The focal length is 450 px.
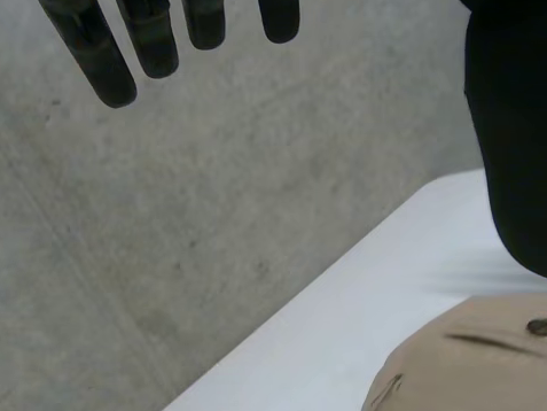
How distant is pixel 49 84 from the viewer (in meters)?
0.595

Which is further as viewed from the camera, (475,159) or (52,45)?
(475,159)

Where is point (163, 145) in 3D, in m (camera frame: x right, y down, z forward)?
(-0.160, -0.088, 0.663)

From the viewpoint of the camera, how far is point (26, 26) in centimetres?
58.8

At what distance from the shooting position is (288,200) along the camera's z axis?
76.1 cm

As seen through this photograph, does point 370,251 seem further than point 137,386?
Yes

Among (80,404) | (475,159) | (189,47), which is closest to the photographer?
(80,404)

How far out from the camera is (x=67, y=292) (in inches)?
22.92

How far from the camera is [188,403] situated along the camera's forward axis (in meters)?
0.603

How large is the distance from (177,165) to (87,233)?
156 mm

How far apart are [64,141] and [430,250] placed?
519mm

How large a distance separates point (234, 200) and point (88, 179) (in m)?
0.214

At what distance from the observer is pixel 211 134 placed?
2.304ft

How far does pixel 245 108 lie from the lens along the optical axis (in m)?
0.737

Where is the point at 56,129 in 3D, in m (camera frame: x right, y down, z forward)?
(-0.282, -0.099, 0.594)

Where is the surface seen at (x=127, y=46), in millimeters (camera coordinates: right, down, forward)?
(-207, -227, 647)

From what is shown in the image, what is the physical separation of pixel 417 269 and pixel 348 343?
0.500ft

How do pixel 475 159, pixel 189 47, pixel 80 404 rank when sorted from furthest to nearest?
pixel 475 159
pixel 189 47
pixel 80 404

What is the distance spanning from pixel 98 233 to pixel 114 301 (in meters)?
0.093

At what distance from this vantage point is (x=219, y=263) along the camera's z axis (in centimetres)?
69.0

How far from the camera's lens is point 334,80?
0.837 m

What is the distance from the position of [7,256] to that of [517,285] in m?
0.584
